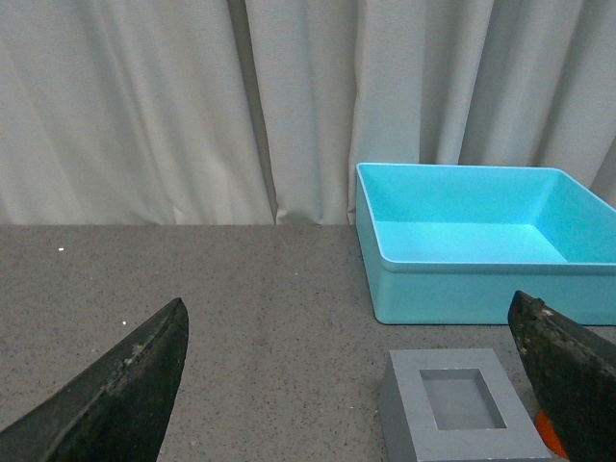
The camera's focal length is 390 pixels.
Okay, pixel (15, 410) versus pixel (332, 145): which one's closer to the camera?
pixel (15, 410)

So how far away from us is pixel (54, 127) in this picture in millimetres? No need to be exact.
518

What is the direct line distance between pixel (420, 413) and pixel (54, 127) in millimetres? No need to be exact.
562

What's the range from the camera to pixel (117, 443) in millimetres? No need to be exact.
69

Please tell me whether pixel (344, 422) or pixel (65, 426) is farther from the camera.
pixel (344, 422)

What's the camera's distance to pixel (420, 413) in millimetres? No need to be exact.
274

